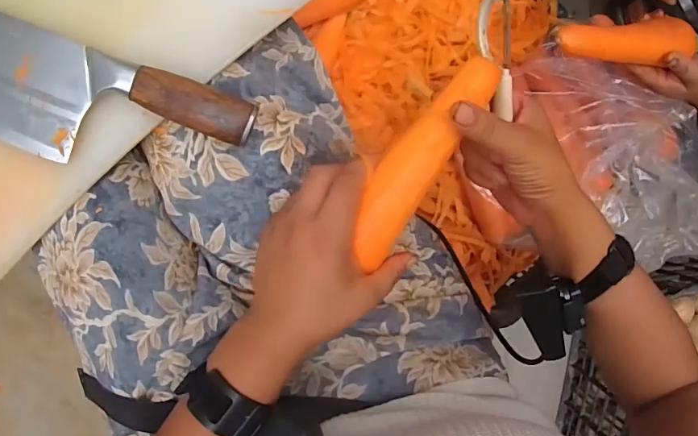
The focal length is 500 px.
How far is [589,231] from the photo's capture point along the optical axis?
12.72 inches

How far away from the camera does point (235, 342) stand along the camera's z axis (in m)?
0.32

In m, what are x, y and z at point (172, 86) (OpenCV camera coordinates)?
(-0.119, -0.085, 0.309)

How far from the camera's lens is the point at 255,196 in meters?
0.37

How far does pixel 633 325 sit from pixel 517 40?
1.135 ft

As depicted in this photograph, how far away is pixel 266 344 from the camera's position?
31.8 cm

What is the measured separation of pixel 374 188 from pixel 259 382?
0.15 metres

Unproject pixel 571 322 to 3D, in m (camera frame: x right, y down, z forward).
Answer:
(0.160, 0.079, 0.329)

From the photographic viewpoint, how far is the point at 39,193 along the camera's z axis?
31.8 cm

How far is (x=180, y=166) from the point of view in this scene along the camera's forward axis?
1.201 ft

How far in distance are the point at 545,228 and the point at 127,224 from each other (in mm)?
316

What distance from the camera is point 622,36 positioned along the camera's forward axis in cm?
37.7

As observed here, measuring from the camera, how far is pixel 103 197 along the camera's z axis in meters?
0.35

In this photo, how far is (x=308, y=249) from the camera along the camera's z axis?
1.023ft

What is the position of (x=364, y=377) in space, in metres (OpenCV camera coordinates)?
(0.011, 0.122, 0.365)

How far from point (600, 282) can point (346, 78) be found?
372 mm

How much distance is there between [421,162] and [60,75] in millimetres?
267

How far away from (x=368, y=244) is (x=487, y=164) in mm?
103
